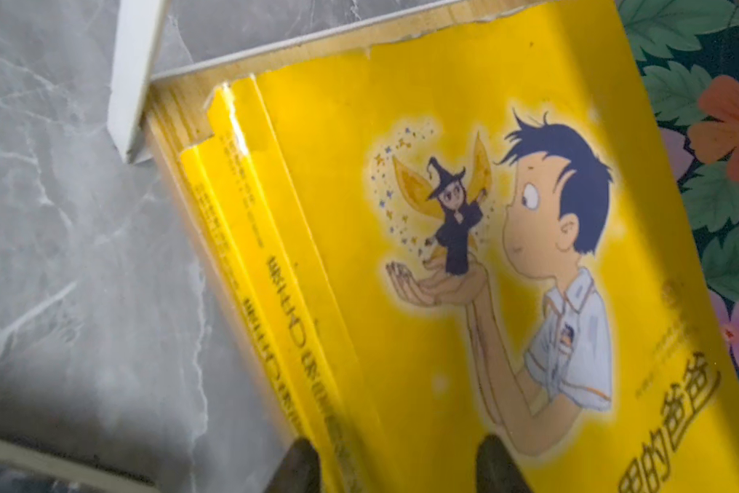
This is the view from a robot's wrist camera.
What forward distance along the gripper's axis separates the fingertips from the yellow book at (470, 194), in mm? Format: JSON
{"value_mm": 63}
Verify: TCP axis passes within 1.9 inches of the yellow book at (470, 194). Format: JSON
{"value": true}
